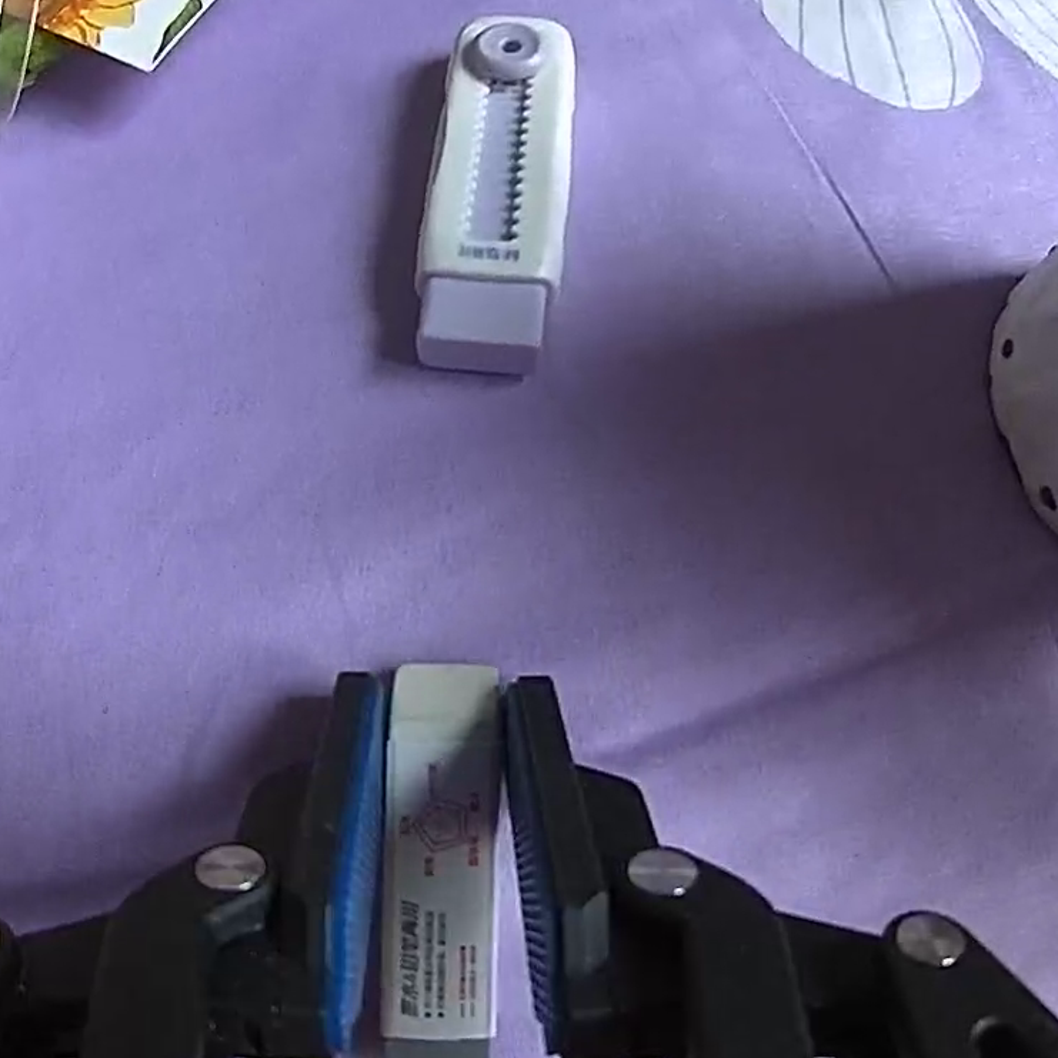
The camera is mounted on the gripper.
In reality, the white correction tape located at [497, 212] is 2.4 cm wide.
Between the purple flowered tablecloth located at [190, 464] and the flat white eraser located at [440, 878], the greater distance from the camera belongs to the purple flowered tablecloth.
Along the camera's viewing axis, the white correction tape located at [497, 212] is 14.5 cm out.
